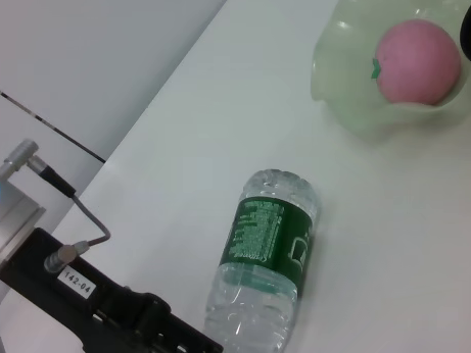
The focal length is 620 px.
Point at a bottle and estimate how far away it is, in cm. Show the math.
Position in the image: (256, 286)
Opposite edges: (222, 254), (304, 273)
Size in the image = √((304 - 222)² + (273 - 254)²) = 84 px
Real size ≈ 5.9 cm
Depth = focal length · real size / size in the image = 620 · 5.9 / 84 = 43.5 cm
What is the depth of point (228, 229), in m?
0.56
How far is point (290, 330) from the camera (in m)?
0.43
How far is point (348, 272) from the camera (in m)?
0.43
